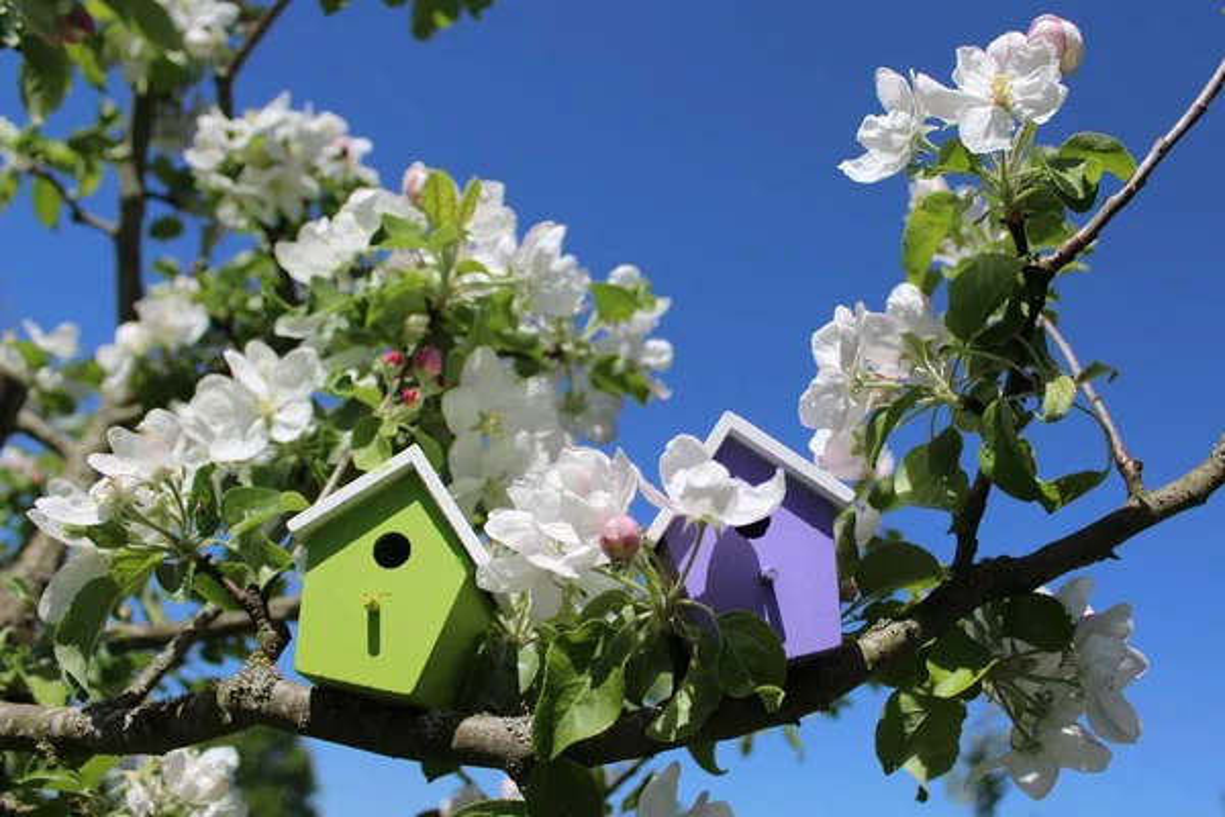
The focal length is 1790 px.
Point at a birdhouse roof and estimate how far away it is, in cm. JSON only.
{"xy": [382, 483], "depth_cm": 57.1}
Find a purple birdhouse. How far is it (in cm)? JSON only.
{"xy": [768, 546], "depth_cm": 53.4}
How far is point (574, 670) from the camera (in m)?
0.497
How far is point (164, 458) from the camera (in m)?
0.587
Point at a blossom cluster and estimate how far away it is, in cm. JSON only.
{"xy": [970, 101], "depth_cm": 54.0}
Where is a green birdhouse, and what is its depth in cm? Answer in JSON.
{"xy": [390, 587], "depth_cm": 55.5}
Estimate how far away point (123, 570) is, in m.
0.582
